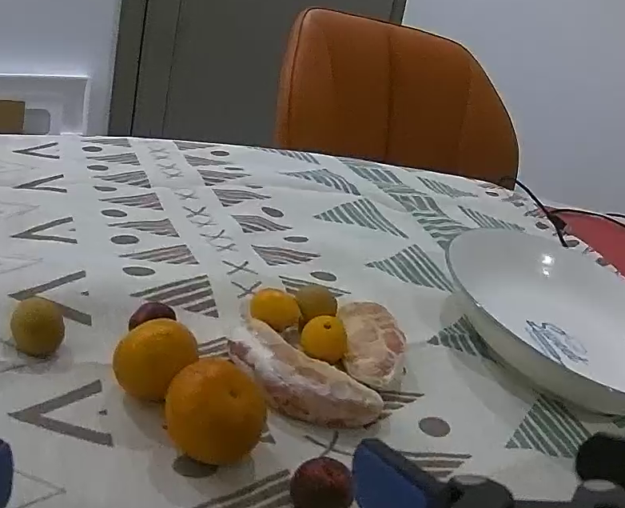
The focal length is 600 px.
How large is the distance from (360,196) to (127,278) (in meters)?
0.276

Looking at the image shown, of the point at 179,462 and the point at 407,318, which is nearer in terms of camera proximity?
the point at 179,462

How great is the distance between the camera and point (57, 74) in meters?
1.565

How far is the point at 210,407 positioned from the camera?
21.8cm

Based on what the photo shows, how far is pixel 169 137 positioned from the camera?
1.777 m

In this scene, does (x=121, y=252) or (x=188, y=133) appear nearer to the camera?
(x=121, y=252)

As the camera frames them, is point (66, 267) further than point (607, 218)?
No

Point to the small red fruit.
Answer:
[321, 488]

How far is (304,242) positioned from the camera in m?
0.431

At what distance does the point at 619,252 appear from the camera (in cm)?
67.9

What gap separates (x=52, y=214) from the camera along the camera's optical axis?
385 mm

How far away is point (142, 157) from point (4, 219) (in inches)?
7.04

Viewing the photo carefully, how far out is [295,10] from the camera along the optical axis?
1741 millimetres

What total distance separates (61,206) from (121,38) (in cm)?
138.2

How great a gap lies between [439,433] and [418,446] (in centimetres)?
1.9

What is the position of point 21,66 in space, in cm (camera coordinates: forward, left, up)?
(151.4, 81.4, 56.3)

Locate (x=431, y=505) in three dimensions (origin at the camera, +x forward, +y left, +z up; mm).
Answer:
(107, -25, -48)

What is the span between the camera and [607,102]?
1.141 meters
